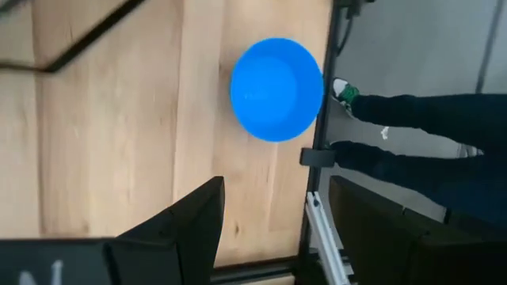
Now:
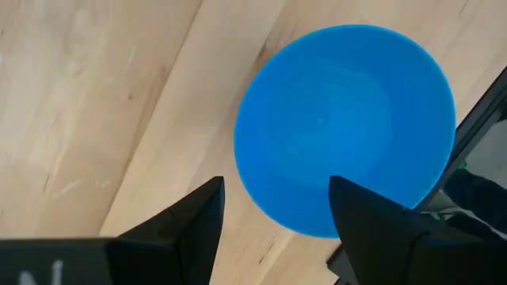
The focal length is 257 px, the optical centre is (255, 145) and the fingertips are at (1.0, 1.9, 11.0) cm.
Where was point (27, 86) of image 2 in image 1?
[99, 140]
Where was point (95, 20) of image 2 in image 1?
[127, 86]
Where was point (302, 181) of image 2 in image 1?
[270, 122]
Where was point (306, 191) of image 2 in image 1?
[276, 124]
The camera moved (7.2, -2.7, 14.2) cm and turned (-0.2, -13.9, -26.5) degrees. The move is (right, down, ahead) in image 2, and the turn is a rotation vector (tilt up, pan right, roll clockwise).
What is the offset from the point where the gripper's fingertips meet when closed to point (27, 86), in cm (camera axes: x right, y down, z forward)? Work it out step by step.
In image 1: (99, 140)
Lens distortion: small
With the camera's turn undone = (99, 140) rotated by (0.2, 13.9, 26.5) degrees = (189, 91)
Shift in x = 189 - 27 = 162 px
Pixels from centre = 189 - 255 = -66 px
Depth = (focal length * move right - pixels from centre * move ahead) / shift = (257 * 7.2 - (-66) * 14.2) / 162 = (1850.4 - (-937.2)) / 162 = 2787.6 / 162 = 17.2 cm
Right of the camera ~ -15.5 cm
Down from the camera ~ -4.0 cm
From the fingertips = (right, down, depth) - fingertips = (-15.5, -4.0, 17.2) - (1.0, 1.9, 11.0) = (-16.5, -5.9, 6.2) cm
Between the fingers? no
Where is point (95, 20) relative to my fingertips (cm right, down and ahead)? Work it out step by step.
In image 1: (127, 86)
Lens distortion: small
With the camera's turn undone = (127, 86) rotated by (0.2, 13.9, 26.5) degrees = (232, 55)
Shift in x = 232 - 95 = 137 px
Pixels from centre = 232 - 255 = -23 px
Depth = (focal length * move right - pixels from centre * move ahead) / shift = (257 * 7.2 - (-23) * 14.2) / 137 = (1850.4 - (-326.6)) / 137 = 2177 / 137 = 15.9 cm
Right of the camera = (x - centre x) * depth / focal length = (95 - 255) * 15.9 / 257 = -9.9 cm
Down from the camera = (y - centre y) * depth / focal length = (20 - 145) * 15.9 / 257 = -7.7 cm
From the fingertips = (right, down, depth) - fingertips = (-9.9, -7.7, 15.9) - (1.0, 1.9, 11.0) = (-10.9, -9.6, 4.9) cm
Between the fingers? no
